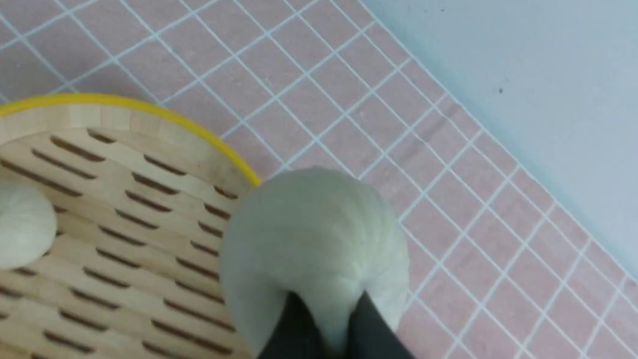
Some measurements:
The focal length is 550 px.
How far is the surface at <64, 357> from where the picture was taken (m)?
0.31
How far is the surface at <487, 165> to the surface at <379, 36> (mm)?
158
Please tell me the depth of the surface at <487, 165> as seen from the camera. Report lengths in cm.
51
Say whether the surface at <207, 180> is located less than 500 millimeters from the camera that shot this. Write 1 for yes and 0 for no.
1
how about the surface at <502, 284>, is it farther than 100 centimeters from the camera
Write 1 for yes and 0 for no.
0
